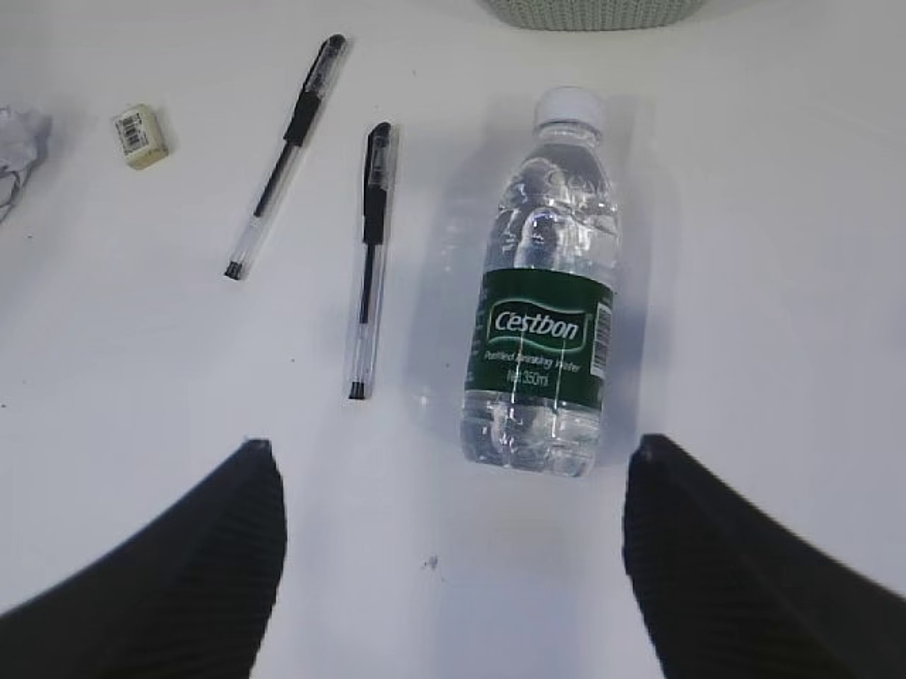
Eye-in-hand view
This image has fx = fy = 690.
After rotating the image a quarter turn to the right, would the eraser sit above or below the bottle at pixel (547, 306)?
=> Above
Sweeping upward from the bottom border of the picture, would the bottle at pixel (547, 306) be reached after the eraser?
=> No
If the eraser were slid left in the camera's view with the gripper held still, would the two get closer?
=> No
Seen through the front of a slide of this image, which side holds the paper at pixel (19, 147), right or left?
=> Left
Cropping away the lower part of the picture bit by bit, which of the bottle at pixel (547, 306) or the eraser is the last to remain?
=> The eraser
